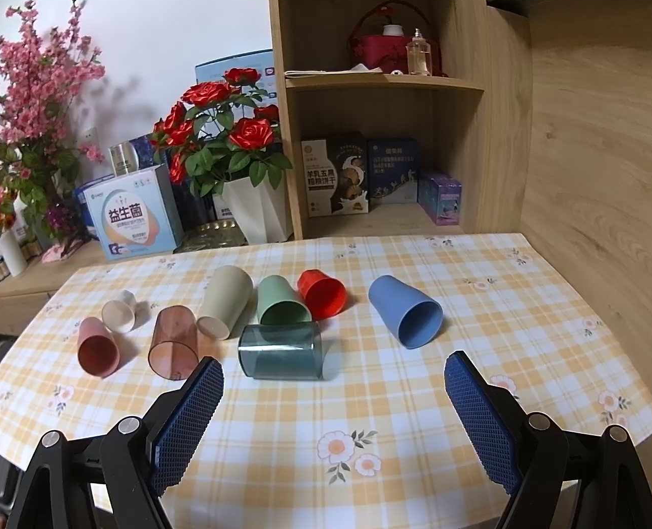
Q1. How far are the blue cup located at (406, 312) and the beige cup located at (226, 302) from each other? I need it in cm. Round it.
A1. Just about 25 cm.

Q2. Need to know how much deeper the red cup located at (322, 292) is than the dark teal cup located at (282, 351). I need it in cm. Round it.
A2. Something like 14 cm.

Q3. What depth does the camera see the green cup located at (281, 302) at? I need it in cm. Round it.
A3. Roughly 39 cm.

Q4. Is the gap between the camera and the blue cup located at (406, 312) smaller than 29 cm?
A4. No

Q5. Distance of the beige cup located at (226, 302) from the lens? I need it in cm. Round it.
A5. Roughly 44 cm from the viewpoint.

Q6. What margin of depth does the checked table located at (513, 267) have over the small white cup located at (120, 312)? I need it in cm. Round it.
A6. It's 9 cm deeper.

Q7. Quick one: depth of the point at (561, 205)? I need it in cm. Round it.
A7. About 49 cm.

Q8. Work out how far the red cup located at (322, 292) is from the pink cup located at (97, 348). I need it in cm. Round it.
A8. Around 38 cm, point to point.

